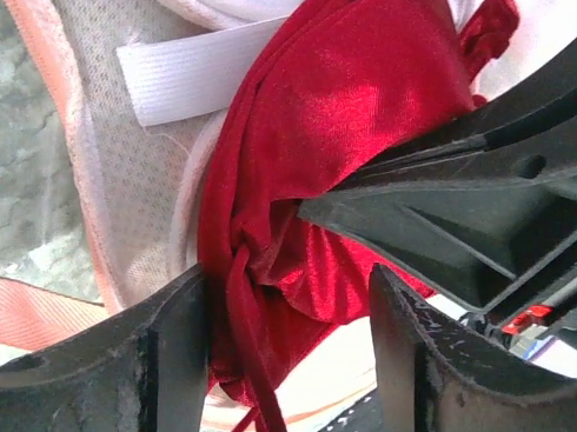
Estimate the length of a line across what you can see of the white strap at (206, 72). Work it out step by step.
Physical span ≈ 2.4 cm
Edge pixels: (200, 35), (214, 111)
Apparent span = √((214 - 200)² + (111 - 35)²) = 77 px
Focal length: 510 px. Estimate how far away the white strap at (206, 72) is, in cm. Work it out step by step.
Distance = focal length · physical span / apparent span = 510 · 2.4 / 77 = 15.9 cm
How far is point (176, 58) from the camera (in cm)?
14.8
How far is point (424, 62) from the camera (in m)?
0.165
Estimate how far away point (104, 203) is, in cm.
15.7
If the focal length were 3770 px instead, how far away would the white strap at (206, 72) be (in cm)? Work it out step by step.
Distance = focal length · physical span / apparent span = 3770 · 2.4 / 77 = 117.5 cm
